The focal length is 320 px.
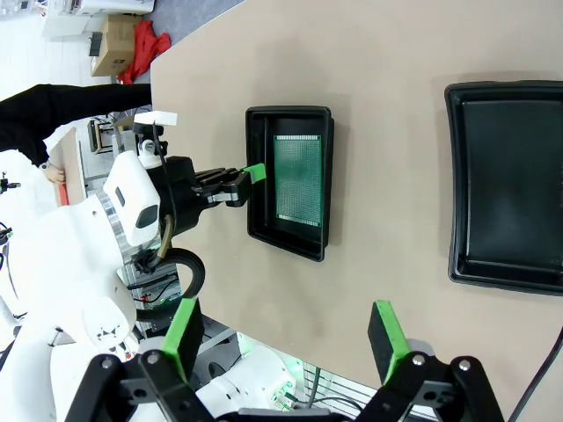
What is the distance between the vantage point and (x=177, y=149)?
1.989ft

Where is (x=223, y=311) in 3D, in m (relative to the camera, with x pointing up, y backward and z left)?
(-0.195, -0.633, 0.123)

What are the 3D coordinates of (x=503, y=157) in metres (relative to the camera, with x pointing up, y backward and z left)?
(0.059, -0.243, -0.212)

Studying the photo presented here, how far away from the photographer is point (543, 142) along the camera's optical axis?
0.693 ft

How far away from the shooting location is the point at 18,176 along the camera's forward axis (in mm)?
2100

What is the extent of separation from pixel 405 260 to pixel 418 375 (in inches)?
11.00

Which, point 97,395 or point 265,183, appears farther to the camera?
point 265,183

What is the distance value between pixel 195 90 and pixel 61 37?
3.02 m

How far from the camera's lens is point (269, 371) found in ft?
2.36

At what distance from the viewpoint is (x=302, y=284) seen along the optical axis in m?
0.46

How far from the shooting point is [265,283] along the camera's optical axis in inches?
20.41

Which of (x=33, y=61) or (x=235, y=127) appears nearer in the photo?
(x=235, y=127)

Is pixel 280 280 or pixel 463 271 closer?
pixel 463 271

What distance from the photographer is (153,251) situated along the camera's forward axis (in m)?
0.33

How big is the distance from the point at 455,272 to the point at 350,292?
0.523 feet

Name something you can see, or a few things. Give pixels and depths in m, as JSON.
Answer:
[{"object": "BCB", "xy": [299, 180], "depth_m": 0.417}]

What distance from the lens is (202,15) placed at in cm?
165.4

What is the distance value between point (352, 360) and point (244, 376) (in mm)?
369
